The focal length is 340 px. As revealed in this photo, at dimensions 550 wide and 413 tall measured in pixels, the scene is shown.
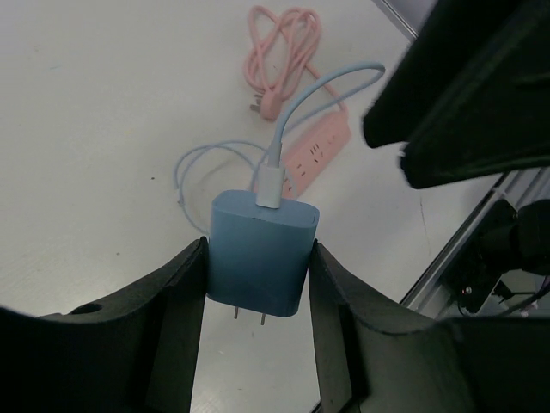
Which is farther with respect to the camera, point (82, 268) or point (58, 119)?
point (58, 119)

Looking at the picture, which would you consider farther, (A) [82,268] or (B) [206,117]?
(B) [206,117]

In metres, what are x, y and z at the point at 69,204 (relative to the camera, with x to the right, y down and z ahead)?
(-0.232, -0.005, 0.378)

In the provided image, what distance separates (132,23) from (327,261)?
495 mm

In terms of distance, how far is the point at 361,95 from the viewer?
0.541m

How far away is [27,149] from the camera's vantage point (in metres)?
0.382

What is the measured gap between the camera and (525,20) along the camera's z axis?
8.0 centimetres

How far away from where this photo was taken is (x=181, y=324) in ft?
0.327

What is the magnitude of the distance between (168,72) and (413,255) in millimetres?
430

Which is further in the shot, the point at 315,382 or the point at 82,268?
the point at 315,382

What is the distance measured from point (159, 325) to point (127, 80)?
0.441 m

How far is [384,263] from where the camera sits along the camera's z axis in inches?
18.41

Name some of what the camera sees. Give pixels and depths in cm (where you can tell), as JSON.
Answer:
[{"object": "pink power strip", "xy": [314, 150], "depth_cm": 45.0}, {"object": "coiled pink cord", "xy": [279, 47]}, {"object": "light blue charger block", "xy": [260, 255], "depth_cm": 13.1}]

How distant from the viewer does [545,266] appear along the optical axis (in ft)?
1.303

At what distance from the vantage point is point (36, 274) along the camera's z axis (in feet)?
1.149

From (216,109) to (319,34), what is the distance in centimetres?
22.5

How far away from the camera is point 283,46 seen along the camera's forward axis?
0.525 meters

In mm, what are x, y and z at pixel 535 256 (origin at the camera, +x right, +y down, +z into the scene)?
(314, 58, 398)
